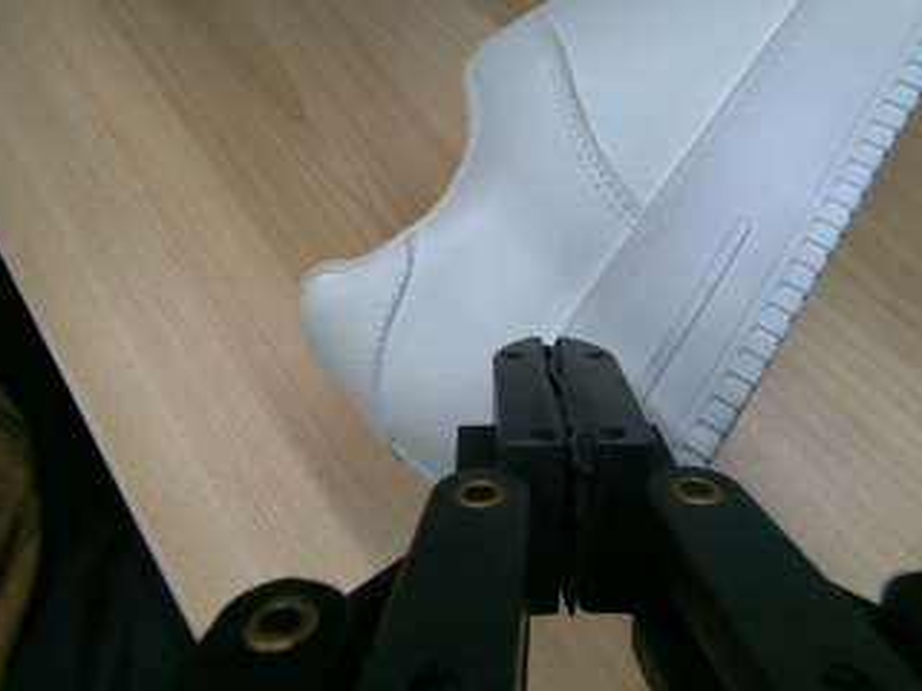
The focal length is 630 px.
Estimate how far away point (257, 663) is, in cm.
5.0
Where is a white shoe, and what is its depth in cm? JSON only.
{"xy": [687, 122], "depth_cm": 13.0}
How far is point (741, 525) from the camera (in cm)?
6.3
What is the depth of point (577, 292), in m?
0.124
